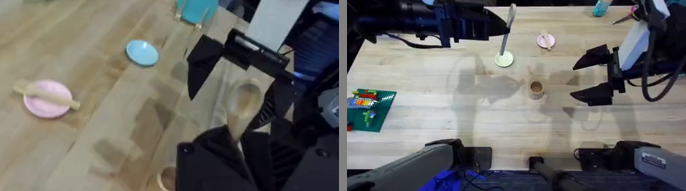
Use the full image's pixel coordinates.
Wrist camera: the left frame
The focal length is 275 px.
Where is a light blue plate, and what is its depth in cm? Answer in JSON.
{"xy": [141, 52], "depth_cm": 66.8}
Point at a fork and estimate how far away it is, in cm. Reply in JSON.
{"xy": [45, 96], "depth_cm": 48.8}
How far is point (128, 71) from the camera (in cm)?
61.9
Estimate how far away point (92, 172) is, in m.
0.456
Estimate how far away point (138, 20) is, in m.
0.747
